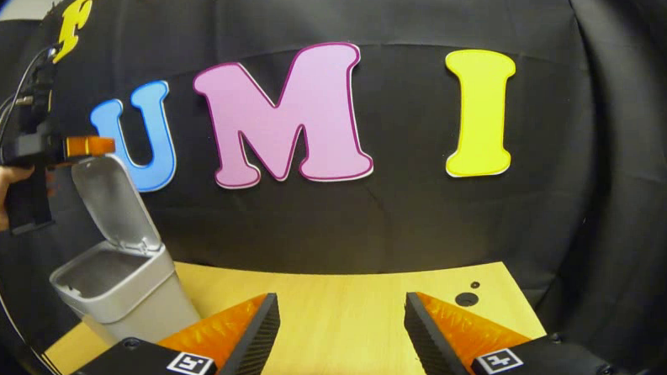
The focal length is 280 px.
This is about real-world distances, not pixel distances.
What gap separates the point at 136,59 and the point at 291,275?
765 millimetres

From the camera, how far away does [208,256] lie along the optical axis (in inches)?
27.66

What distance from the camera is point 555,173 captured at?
49.2 centimetres

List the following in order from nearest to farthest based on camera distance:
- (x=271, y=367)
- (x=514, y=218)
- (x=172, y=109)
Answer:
1. (x=271, y=367)
2. (x=172, y=109)
3. (x=514, y=218)

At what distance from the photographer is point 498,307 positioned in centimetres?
45.8

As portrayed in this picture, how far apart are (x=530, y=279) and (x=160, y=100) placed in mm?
1173

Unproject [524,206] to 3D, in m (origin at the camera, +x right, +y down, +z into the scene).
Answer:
(0.471, 0.054, 0.535)

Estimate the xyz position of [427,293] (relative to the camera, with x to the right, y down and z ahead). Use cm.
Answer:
(22.3, 28.3, 55.9)

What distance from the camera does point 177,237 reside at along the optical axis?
664 mm

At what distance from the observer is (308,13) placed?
0.409 m

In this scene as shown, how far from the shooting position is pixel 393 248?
0.615 meters

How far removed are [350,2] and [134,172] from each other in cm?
68.9

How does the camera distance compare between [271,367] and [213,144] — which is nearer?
[271,367]

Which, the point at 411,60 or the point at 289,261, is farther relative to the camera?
the point at 289,261

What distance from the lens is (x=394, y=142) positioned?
0.501 m

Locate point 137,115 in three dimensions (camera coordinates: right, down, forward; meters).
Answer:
(-0.477, -0.198, 0.499)

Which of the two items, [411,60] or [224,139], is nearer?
[411,60]

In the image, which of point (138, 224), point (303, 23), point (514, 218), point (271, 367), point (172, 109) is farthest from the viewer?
point (514, 218)

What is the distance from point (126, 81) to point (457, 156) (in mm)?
800

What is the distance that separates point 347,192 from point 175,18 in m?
0.613

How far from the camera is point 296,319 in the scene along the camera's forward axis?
520mm

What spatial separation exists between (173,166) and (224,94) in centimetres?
24.0

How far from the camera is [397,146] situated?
1.653ft
